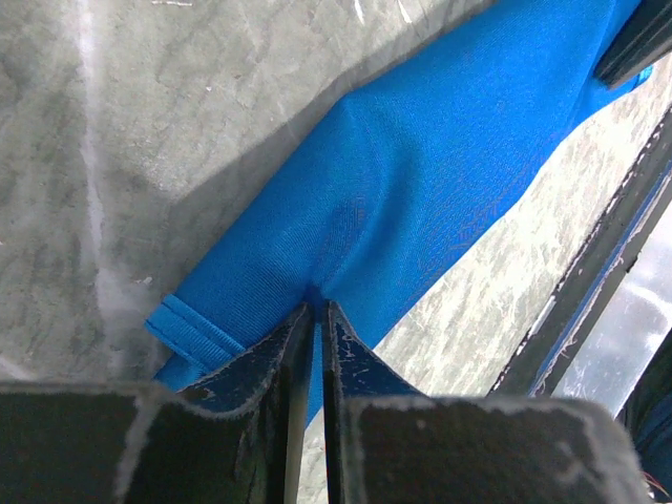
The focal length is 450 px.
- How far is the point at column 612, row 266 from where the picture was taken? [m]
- 0.362 m.
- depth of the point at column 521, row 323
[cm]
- 29.8 cm.
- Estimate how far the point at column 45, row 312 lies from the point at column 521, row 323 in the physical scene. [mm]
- 273 mm.
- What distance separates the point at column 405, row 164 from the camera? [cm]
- 14.4 cm.
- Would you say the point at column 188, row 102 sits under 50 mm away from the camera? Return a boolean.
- False
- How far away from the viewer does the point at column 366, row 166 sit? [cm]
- 13.8 cm.
